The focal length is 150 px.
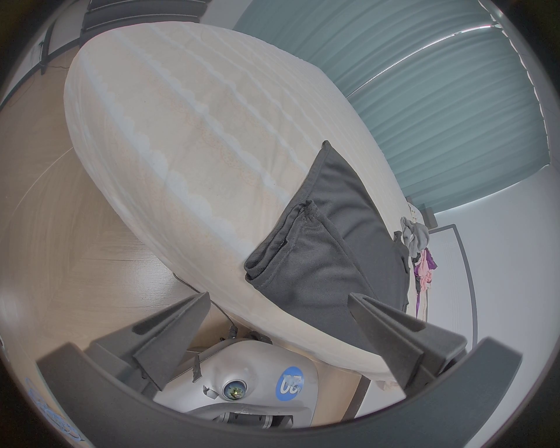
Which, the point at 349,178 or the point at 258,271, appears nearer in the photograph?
the point at 258,271

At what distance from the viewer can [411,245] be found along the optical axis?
56.0cm

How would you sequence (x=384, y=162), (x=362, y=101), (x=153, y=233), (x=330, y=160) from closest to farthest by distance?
(x=153, y=233) < (x=330, y=160) < (x=384, y=162) < (x=362, y=101)

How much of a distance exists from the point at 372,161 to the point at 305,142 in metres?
0.510

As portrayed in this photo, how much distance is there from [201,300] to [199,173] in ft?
0.342

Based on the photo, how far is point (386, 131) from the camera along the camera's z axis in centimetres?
119.7

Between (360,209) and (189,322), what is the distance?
1.093 ft

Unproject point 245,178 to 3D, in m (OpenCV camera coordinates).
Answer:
(-0.035, -0.046, 0.149)

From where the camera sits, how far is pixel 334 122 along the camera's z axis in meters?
0.400

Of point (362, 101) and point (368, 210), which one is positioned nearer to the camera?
point (368, 210)

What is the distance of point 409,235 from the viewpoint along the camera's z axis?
58.9 cm

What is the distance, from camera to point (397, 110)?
1.009 metres

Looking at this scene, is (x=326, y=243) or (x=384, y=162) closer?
(x=326, y=243)

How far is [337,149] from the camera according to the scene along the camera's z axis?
0.328 m

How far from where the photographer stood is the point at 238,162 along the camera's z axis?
0.486ft

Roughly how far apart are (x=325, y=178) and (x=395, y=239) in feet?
1.372

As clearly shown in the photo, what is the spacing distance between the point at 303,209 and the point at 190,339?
0.163m

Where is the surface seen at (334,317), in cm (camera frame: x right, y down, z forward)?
(8.0, 13.2, 18.8)

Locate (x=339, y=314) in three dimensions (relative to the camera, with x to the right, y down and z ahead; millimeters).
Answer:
(89, 132, 193)

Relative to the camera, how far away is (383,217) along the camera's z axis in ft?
1.400

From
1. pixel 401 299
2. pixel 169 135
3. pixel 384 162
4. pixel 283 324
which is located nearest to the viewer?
pixel 169 135

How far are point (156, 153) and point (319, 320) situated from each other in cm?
26.0

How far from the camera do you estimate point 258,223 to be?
14.8cm
